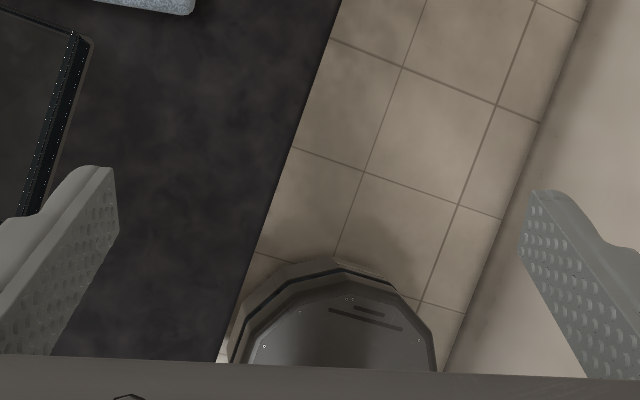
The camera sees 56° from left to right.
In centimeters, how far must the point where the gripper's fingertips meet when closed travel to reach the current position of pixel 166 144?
66.2

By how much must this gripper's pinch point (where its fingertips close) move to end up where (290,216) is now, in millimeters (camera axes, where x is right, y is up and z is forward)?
(-80, -42, 1453)

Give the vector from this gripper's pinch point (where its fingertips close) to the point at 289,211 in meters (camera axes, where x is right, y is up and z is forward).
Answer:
(-0.083, -0.028, 1.450)

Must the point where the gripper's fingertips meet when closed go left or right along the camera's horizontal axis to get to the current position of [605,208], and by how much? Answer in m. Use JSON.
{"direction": "right", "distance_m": 0.652}

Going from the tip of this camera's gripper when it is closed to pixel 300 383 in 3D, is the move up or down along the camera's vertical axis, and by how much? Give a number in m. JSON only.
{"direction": "down", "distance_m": 0.020}

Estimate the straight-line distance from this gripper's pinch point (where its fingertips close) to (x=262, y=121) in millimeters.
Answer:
660

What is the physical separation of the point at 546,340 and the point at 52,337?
1454 mm

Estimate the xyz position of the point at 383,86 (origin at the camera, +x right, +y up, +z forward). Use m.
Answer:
(0.171, 0.305, 1.607)

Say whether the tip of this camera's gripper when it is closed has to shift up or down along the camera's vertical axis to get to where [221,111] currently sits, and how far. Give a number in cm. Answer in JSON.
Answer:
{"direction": "up", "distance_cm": 12.1}

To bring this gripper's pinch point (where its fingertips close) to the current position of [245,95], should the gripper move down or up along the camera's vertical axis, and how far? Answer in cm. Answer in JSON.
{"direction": "up", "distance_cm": 14.2}

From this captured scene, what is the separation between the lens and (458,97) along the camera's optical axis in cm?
165.6

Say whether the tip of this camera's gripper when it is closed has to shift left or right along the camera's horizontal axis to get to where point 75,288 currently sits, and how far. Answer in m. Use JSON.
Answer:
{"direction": "left", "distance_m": 0.055}

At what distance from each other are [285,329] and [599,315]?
1.311m

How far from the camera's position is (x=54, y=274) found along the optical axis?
0.120 metres

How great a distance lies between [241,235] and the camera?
83.2 centimetres

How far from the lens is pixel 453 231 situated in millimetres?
1726

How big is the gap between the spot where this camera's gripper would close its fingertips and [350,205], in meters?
1.485

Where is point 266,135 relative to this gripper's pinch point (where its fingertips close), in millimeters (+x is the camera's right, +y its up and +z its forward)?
(-74, 91, 651)

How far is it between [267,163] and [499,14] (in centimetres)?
109.3

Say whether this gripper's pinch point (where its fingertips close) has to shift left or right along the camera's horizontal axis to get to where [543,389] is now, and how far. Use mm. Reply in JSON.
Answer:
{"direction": "right", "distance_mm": 28}
